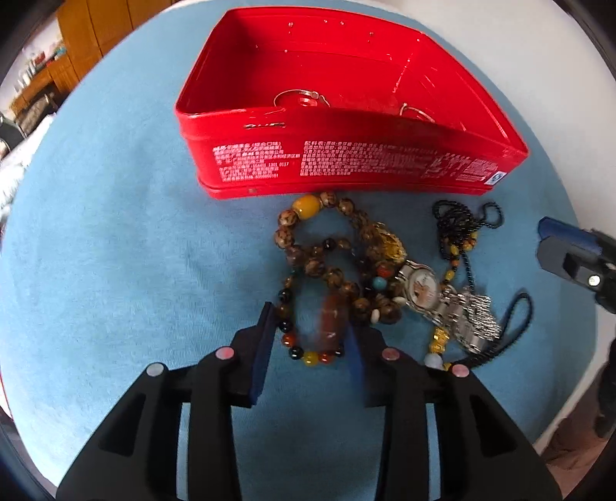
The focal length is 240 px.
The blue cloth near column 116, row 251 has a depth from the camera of 4.5 in.
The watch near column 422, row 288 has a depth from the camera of 5.1 in.
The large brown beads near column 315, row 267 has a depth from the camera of 4.7 in.
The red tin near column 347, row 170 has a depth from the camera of 5.0 in.
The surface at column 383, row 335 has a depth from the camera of 4.8 in.
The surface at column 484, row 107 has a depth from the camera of 5.8 in.
